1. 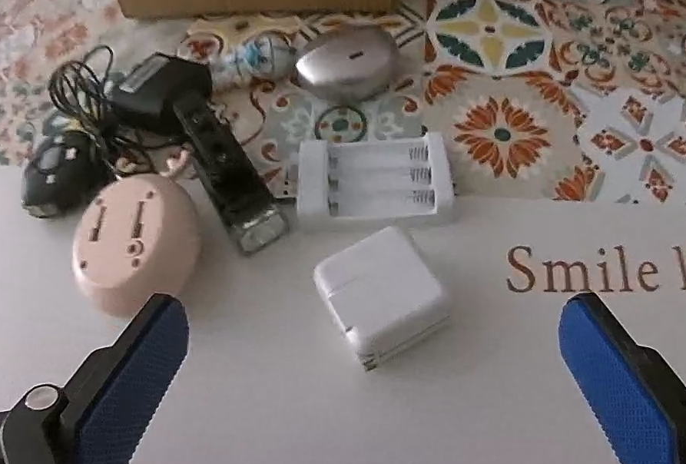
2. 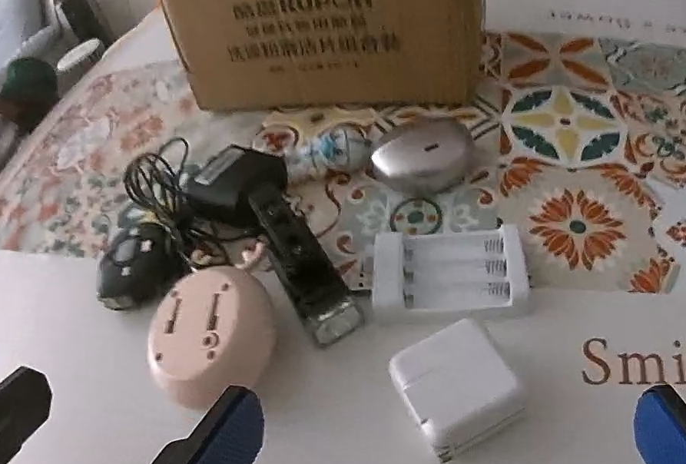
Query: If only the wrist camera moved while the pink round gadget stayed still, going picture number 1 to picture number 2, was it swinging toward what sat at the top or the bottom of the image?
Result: the top
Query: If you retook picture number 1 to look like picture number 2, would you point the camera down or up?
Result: up
